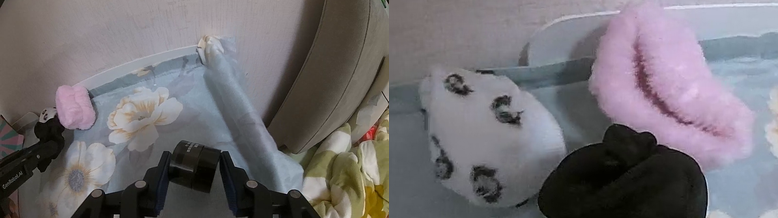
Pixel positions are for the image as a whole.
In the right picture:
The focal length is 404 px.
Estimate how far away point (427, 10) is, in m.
0.133
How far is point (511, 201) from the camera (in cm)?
13.1
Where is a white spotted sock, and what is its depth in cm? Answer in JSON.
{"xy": [490, 141], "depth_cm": 12.2}
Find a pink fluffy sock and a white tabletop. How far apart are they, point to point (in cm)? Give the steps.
Pink fluffy sock: at (672, 89), depth ≈ 13.9 cm
White tabletop: at (698, 14), depth ≈ 18.0 cm
Offset in the image plane ≈ 4.4 cm
Depth offset = 18.0 - 13.9 = 4.1 cm
Total distance = √(offset in the image plane² + depth offset²) = √(4.4² + 4.1²) = 6.0 cm
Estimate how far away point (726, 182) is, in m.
0.171
